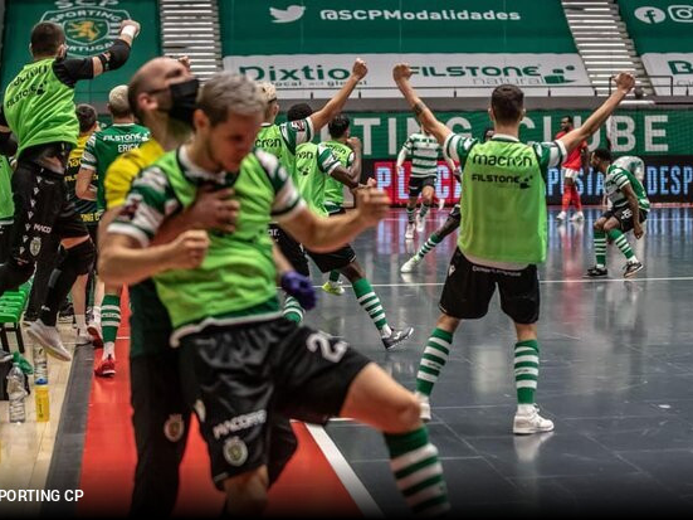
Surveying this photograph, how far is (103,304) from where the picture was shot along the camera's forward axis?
33.1 feet

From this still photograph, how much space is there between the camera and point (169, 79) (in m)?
4.94

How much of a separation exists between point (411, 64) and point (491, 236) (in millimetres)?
26273

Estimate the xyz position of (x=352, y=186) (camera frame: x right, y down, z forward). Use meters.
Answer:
(0.05, -0.61, 10.77)

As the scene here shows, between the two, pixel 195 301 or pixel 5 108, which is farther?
pixel 5 108

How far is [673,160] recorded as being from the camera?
104ft

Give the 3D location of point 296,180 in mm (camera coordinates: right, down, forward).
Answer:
(-436, -687, 11077)

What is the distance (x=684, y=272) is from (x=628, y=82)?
9.74 metres

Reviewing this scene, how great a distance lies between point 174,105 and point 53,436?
3556 mm

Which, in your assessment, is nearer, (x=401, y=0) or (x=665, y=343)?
(x=665, y=343)

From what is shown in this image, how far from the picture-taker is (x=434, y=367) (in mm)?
8056

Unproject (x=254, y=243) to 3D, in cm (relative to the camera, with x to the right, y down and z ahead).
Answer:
(-34, -6, 473)

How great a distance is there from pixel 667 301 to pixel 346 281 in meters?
4.03

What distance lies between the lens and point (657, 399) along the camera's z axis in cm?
892

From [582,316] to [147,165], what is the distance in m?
8.80

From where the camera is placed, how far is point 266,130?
34.1ft

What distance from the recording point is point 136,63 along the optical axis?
32.3 metres

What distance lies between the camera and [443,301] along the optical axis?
26.6 feet

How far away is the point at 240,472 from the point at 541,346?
7.00m

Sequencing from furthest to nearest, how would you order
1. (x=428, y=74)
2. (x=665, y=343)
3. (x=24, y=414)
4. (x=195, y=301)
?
(x=428, y=74) > (x=665, y=343) > (x=24, y=414) > (x=195, y=301)

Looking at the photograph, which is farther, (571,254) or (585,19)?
(585,19)

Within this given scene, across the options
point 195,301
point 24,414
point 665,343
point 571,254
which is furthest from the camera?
point 571,254

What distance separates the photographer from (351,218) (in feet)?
16.1
